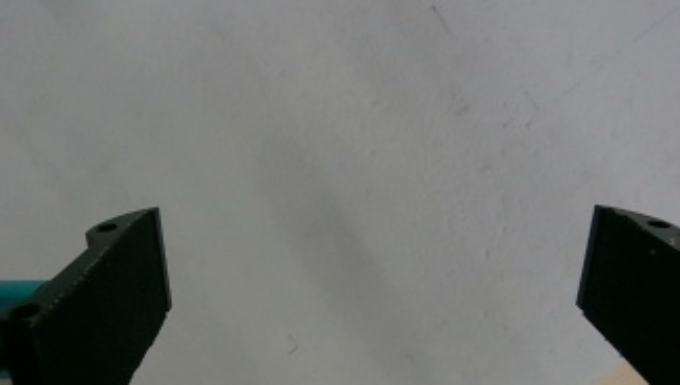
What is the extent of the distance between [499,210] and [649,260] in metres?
0.120

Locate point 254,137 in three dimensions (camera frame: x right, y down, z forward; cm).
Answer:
(-3.6, -2.3, 19.0)

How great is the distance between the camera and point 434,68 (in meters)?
0.195

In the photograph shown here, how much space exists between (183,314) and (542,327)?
159 millimetres

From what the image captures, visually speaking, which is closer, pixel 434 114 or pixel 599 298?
pixel 599 298

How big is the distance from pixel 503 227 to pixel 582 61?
3.13 inches

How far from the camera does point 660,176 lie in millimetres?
207

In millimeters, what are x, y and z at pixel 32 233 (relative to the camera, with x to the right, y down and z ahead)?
(-129, 17, 185)

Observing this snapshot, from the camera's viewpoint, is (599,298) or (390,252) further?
(390,252)

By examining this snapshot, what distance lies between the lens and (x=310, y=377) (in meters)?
0.198

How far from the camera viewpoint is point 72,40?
0.182 m

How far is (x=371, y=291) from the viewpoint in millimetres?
198

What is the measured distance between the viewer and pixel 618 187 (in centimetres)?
20.5

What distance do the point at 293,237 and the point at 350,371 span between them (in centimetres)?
6.5

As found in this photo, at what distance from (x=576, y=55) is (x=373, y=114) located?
0.302 feet

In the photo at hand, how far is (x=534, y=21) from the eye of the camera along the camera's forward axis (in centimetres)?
19.8

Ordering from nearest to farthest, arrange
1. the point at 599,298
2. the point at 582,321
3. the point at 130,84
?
the point at 599,298
the point at 130,84
the point at 582,321

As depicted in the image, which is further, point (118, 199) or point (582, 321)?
point (582, 321)

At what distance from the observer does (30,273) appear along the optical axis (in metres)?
0.186

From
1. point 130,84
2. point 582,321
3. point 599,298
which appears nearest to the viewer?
point 599,298

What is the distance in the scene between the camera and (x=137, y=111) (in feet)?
0.609

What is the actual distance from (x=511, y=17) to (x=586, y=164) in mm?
72

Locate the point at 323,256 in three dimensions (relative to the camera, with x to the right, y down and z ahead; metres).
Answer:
(-0.007, 0.028, 0.196)
